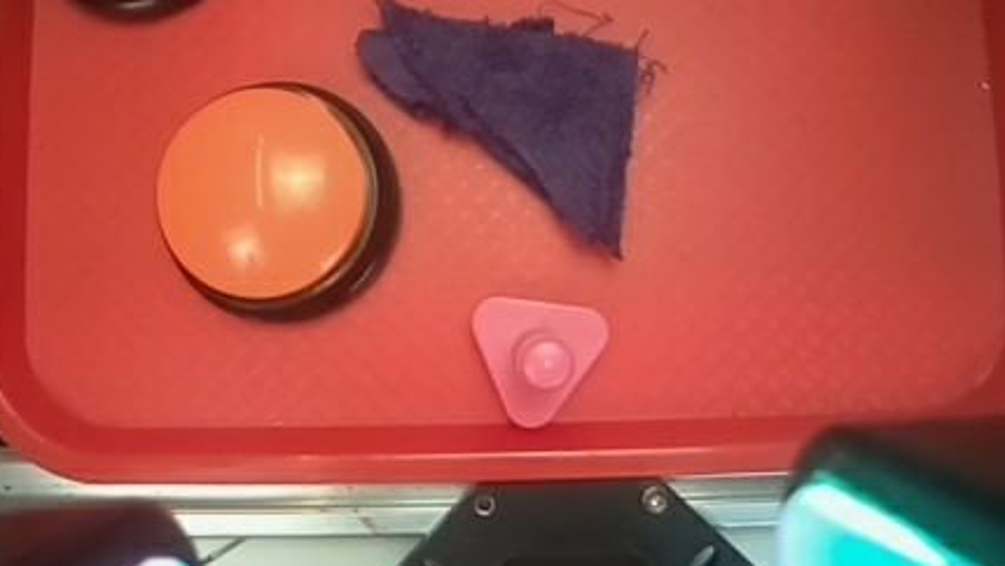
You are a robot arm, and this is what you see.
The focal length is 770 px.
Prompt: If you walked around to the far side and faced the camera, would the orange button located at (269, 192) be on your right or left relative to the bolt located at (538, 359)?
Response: Right.

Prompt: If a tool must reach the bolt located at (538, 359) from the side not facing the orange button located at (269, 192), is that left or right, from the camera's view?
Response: Right.

